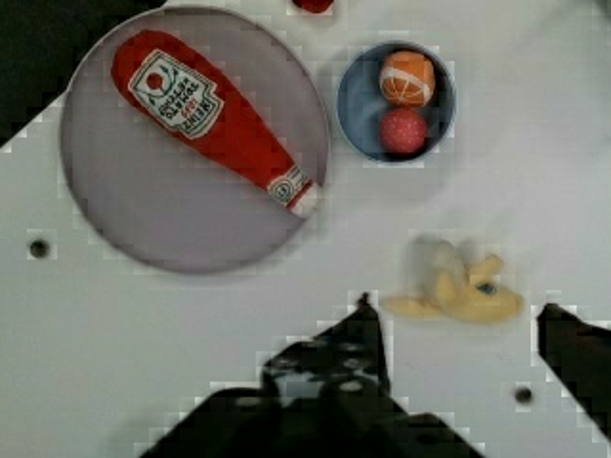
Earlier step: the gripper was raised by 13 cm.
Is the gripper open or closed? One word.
Open
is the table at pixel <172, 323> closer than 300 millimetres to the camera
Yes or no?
no
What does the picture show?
A white table seen from above, with a red ketchup bottle toy on a large round plate, a small bowl holding an orange item and a red ball, a yellow object, and dark gripper parts at the edge.
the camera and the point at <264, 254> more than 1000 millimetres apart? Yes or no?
no
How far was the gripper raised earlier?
13 cm
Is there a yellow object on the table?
Yes, right of centre.
